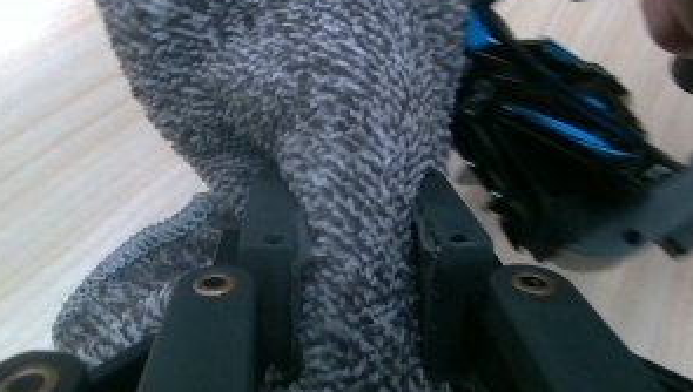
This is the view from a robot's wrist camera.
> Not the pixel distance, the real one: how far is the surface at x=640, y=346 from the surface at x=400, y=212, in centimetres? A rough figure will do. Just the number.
21
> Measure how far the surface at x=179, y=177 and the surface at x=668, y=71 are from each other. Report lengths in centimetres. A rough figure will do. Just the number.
32
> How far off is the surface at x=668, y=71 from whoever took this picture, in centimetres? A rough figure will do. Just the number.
35
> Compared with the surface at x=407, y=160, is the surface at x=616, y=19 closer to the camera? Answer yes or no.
No.
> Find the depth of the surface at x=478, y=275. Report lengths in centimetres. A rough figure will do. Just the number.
8
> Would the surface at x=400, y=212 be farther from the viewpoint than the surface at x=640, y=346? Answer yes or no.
No.
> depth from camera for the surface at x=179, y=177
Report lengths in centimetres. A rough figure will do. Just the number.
21
